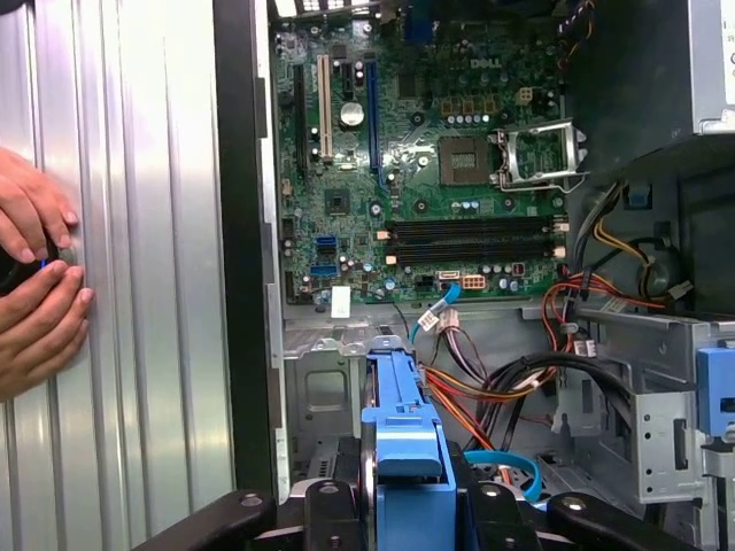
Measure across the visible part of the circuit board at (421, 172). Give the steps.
True span ≈ 21.9 cm
Edge pixels: (417, 44), (425, 298)
Apparent span = sqrt((425 - 417)^2 + (298 - 44)^2) = 254 px
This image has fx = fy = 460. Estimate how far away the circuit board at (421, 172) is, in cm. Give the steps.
Depth = focal length * true span / apparent span = 460 * 21.9 / 254 = 39.7 cm
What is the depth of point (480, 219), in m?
0.39
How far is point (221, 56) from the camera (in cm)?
22.9
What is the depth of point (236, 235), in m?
0.23
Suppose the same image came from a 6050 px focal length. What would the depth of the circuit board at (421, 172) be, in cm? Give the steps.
Depth = focal length * true span / apparent span = 6050 * 21.9 / 254 = 521.6 cm
